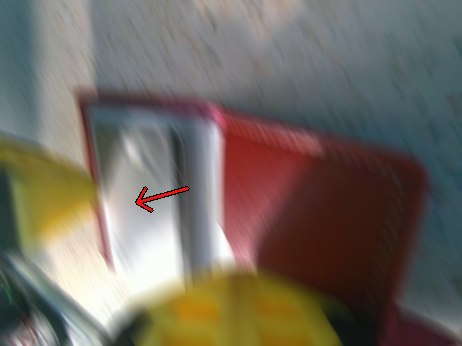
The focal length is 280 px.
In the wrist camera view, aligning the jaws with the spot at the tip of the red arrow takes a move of 45 mm left and 4 mm up.
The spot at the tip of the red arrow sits 129 mm from the camera.
